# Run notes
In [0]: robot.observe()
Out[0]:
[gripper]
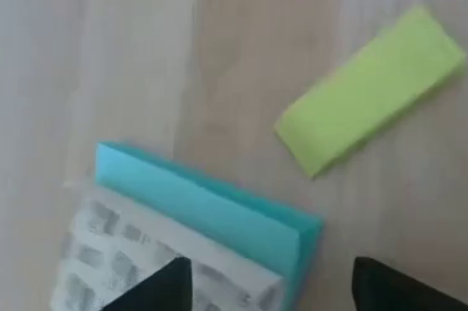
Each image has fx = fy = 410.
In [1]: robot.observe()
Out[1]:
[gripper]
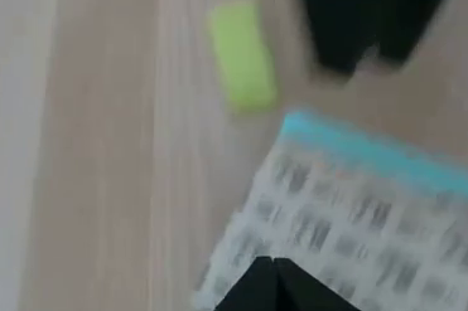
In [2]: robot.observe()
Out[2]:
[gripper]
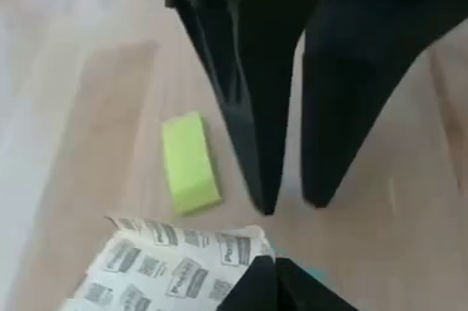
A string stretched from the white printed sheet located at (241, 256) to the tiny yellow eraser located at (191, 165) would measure 54 mm.
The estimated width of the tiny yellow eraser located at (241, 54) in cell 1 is 23 mm.
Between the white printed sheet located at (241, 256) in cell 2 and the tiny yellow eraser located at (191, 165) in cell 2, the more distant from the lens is the tiny yellow eraser.
